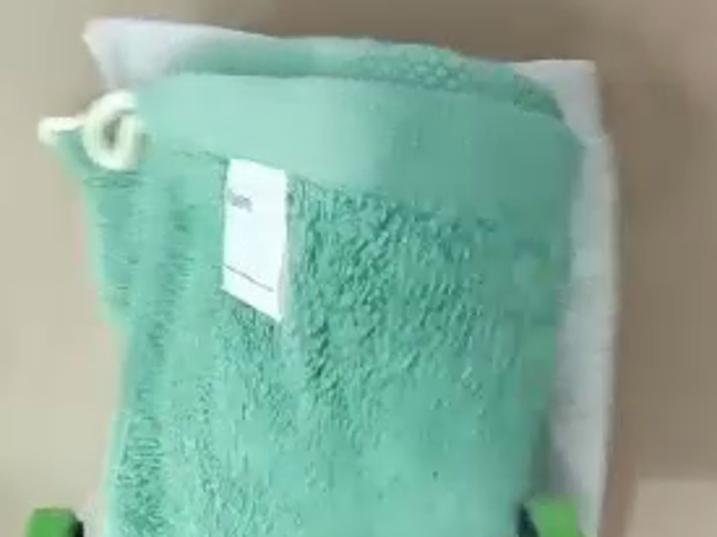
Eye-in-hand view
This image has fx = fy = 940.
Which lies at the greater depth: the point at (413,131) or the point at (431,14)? The point at (431,14)
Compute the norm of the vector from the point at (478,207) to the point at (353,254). 2.9 cm
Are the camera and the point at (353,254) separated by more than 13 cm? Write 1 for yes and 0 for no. 1
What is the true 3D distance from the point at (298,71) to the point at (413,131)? 4.4 cm
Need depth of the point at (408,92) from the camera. 19.5 cm
